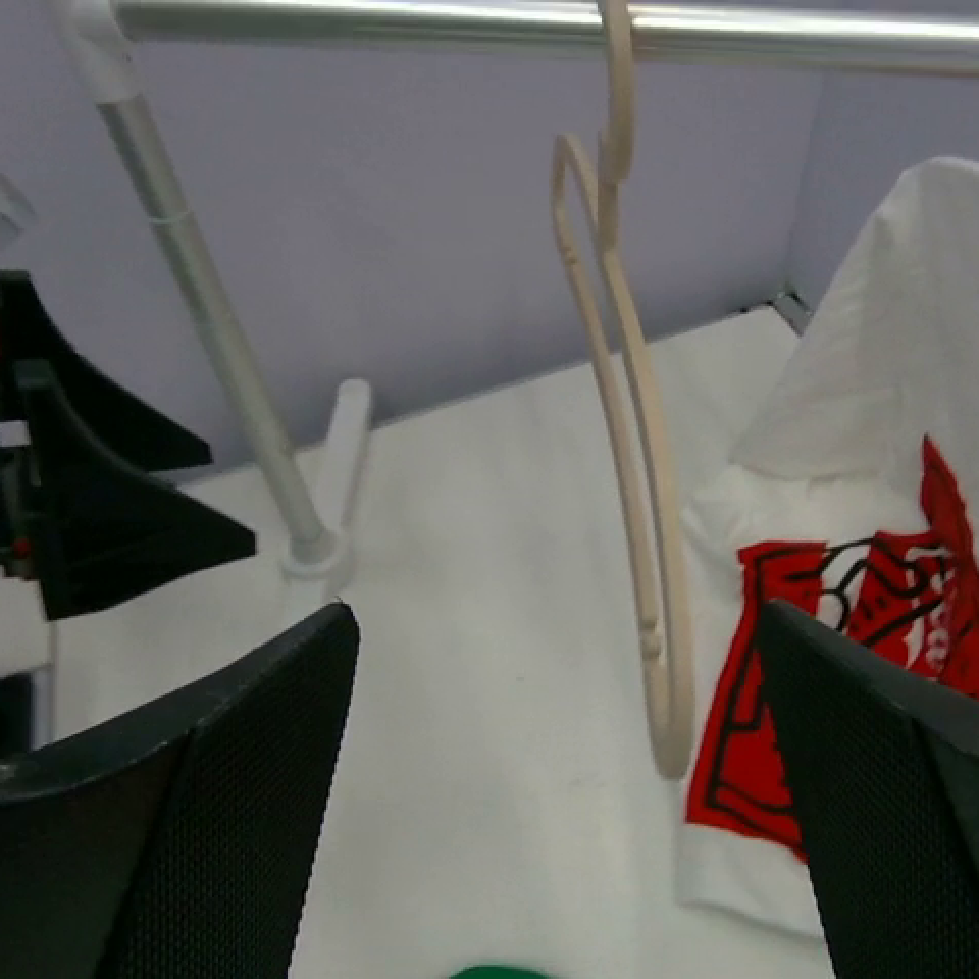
If you want to line up with the t-shirt located at [963, 478], is it a left or a right move?
Answer: right
